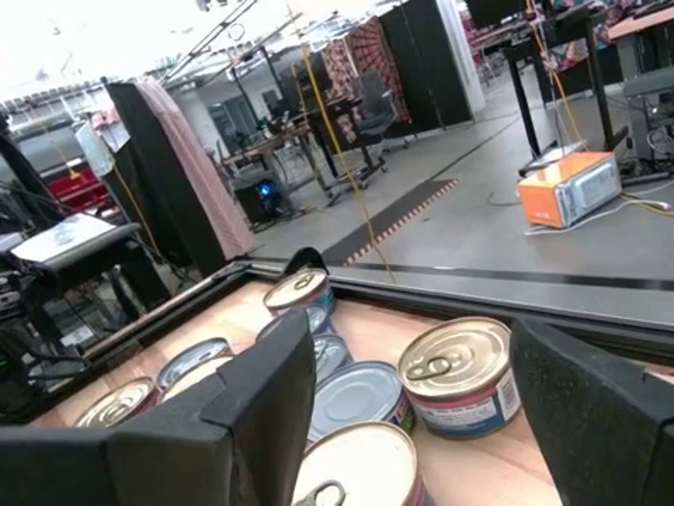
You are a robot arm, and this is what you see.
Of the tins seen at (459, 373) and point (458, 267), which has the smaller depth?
the tins seen at (459, 373)
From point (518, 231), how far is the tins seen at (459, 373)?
2.5m
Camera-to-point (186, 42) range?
4.9m
